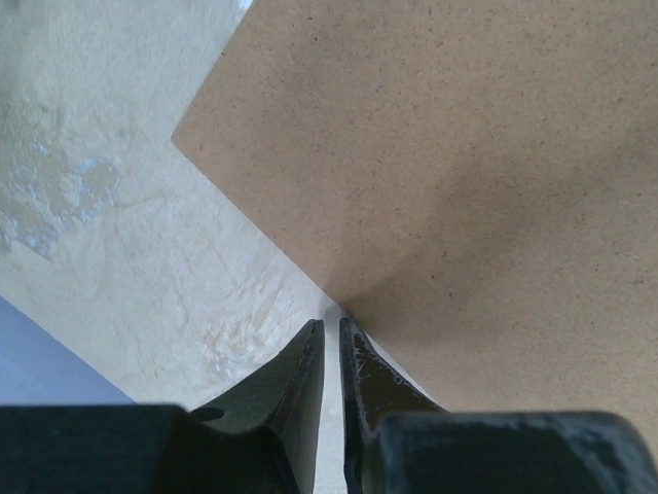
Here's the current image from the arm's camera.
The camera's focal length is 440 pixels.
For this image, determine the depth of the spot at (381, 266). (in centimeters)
12.7 centimeters.
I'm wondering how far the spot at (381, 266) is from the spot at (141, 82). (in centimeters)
8.3 centimeters.
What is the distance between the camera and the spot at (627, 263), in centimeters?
10.0 centimeters.
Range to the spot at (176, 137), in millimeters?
128 millimeters.
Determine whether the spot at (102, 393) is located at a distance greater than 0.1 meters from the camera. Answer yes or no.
Yes.
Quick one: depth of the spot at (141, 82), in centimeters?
12.3 centimeters.
